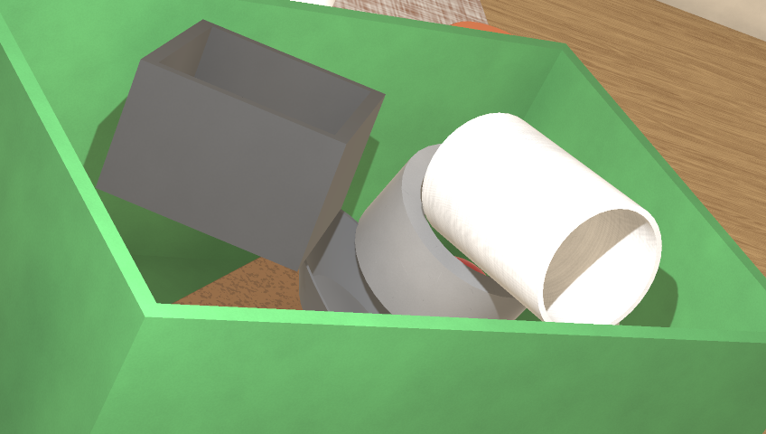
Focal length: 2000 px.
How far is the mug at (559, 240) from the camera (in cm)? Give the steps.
Actual span ≈ 12.5 cm
Edges: (437, 150), (640, 300)
Span in pixels = √((640 - 437)² + (300 - 150)²) = 252 px
Depth = focal length × actual span / span in pixels = 2000 × 12.5 / 252 = 99.2 cm
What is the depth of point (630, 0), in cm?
388.9
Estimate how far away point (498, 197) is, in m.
0.957
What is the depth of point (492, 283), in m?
1.018
